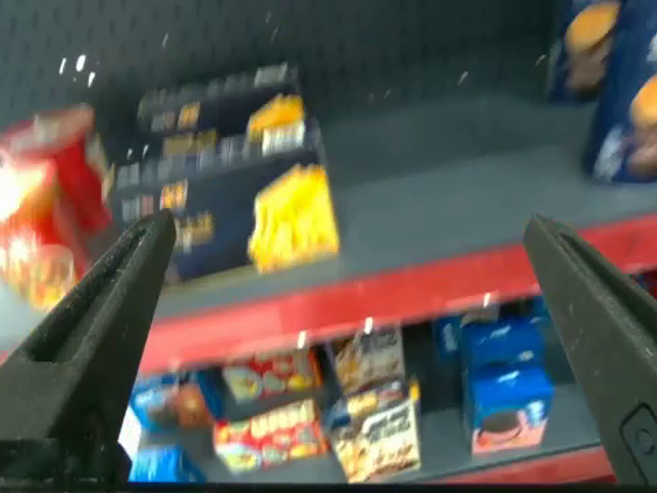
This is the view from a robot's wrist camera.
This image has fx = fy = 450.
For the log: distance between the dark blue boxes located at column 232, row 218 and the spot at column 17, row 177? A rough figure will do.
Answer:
19 cm
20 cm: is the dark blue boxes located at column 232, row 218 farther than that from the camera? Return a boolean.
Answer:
true
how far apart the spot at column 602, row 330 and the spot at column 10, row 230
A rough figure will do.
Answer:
38 cm
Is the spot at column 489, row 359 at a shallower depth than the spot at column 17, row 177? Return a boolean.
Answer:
false
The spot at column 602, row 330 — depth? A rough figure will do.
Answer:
9 cm
